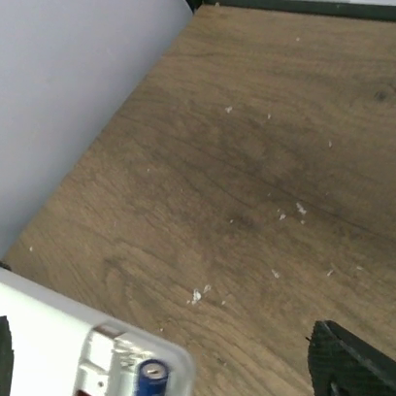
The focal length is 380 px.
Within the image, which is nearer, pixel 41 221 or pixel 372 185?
pixel 372 185

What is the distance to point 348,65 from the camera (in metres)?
0.445

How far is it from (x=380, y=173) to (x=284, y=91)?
165 mm

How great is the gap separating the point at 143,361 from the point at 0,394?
0.041 m

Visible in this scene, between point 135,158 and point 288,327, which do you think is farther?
point 135,158

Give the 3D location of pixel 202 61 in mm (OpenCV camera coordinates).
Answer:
(6, -208, 585)

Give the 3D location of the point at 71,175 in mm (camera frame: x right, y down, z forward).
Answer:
(-211, -38, 618)

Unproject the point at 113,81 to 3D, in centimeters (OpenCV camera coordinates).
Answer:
(-15.6, -21.4, 68.7)

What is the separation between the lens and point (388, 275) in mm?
321

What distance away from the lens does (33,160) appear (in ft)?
2.132

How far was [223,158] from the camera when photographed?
1.542 ft

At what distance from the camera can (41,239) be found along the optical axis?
22.75 inches

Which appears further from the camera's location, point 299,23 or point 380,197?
point 299,23

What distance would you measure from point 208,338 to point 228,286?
0.054m

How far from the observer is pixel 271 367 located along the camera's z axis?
329mm

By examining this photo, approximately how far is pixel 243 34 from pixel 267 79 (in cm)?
11.5

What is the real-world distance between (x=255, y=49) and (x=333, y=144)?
21.1cm

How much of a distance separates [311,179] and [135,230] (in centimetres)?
22.4

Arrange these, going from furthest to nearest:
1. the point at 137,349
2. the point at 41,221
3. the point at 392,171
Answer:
the point at 41,221 → the point at 392,171 → the point at 137,349

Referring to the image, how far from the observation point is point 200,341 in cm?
37.1

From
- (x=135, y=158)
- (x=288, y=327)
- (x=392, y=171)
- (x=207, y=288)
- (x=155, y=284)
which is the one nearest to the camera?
(x=288, y=327)

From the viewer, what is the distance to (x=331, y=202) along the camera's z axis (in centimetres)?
37.5

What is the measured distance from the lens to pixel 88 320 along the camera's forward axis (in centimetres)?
12.7
